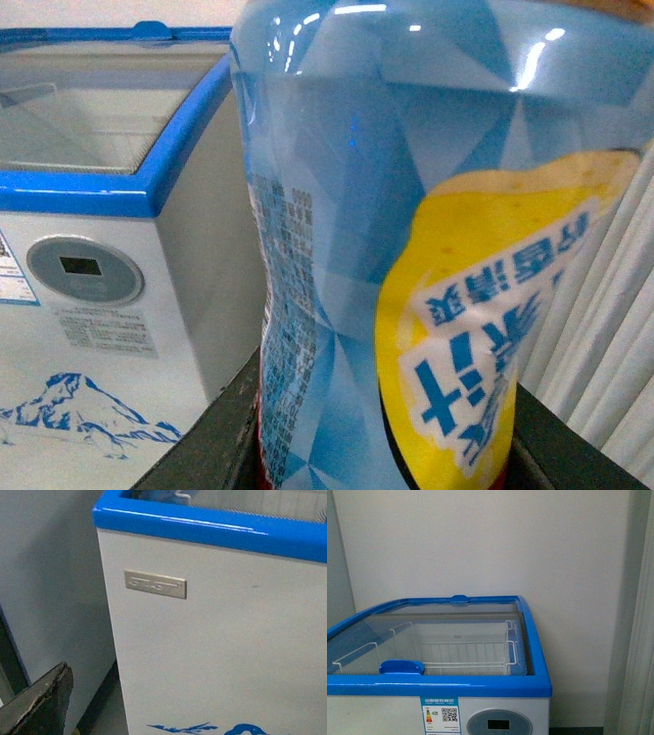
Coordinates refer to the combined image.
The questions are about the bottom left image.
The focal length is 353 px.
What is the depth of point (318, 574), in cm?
31.2
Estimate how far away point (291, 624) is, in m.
0.351
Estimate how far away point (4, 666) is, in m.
0.605
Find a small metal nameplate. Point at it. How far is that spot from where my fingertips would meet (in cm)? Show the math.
Where the fingertips would meet: at (209, 678), depth ≈ 10.2 cm
Small metal nameplate: at (154, 584), depth ≈ 38.1 cm
Ahead = object depth − fingertip depth = 38.1 − 10.2 = 27.9 cm
Right of the fingertips ≈ -3.5 cm
Down from the fingertips ≈ -4.2 cm
Straight-line distance = √(ahead² + right² + down²) = √(27.9² + (-3.5)² + (-4.2)²) = 28.4 cm
